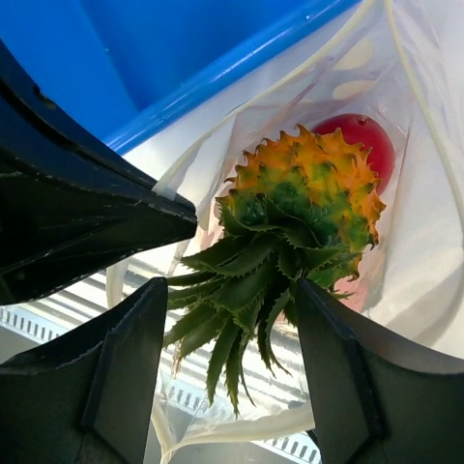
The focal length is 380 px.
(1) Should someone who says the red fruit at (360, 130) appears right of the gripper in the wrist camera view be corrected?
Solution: no
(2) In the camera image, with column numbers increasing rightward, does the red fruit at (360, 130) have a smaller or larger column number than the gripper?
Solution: larger
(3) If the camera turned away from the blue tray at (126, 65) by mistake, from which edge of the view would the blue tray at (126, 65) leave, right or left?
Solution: left
